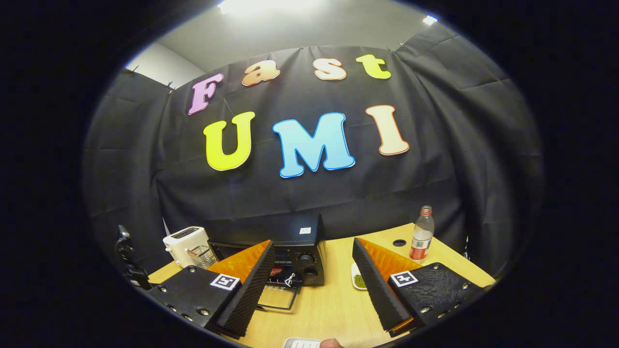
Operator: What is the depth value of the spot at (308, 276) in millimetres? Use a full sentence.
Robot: Judging by eye, the spot at (308, 276) is 315 mm from the camera.
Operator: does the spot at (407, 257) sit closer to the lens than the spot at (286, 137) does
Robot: yes
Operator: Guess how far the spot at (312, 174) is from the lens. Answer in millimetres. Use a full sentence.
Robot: The spot at (312, 174) is at a depth of 677 mm.
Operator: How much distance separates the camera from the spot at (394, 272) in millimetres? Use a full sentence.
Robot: The distance between the lens and the spot at (394, 272) is 71 mm.
